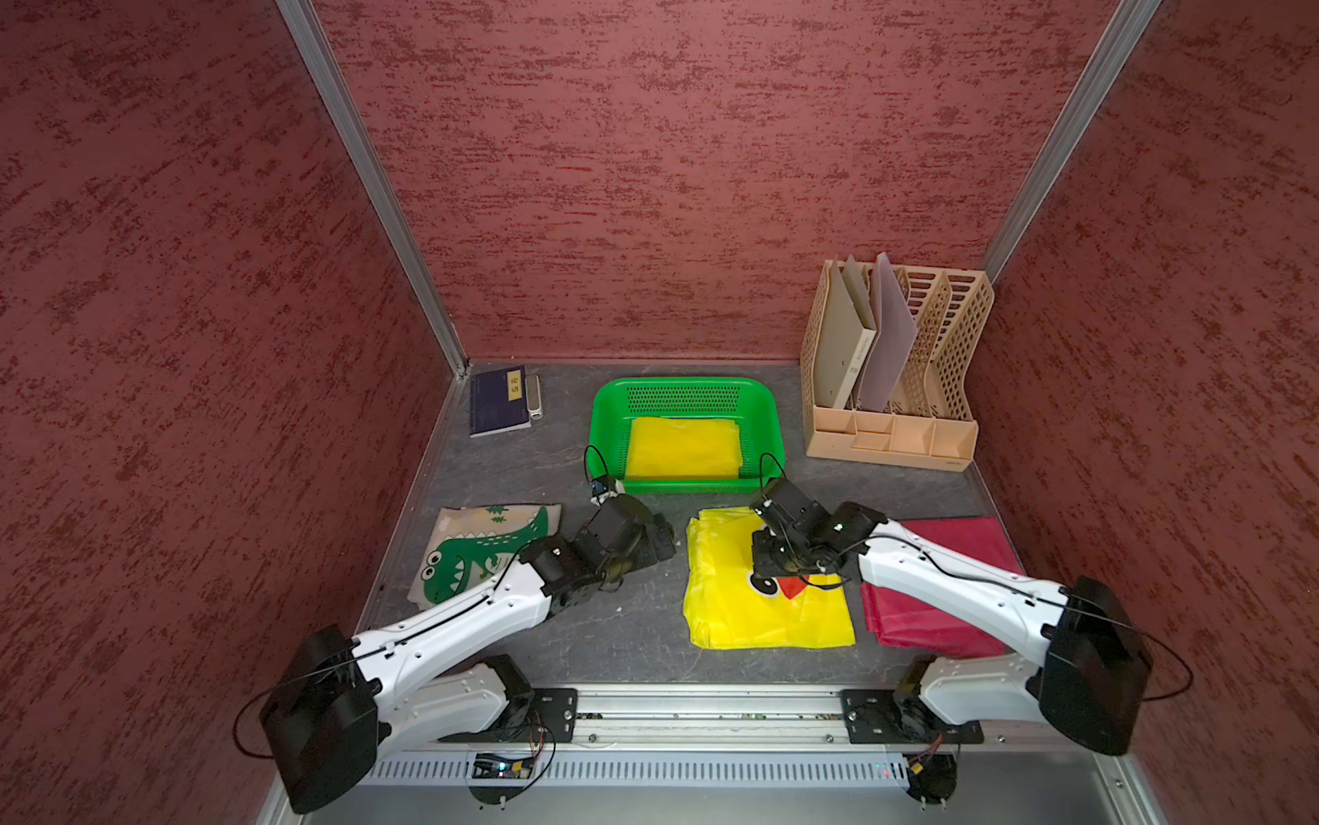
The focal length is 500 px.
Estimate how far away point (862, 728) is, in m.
0.74
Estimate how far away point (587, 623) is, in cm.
84.4
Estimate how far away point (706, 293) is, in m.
1.11
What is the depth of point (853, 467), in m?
1.04
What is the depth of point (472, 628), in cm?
48.4
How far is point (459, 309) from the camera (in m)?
1.15
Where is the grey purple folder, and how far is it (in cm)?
(898, 323), 95.1 cm
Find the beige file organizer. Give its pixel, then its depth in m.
(889, 355), 1.015 m
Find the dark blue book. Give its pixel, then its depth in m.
(497, 403), 1.135 m
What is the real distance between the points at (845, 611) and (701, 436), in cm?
43.3
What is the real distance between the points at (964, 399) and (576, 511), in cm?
84.5
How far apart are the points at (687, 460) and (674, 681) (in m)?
0.41
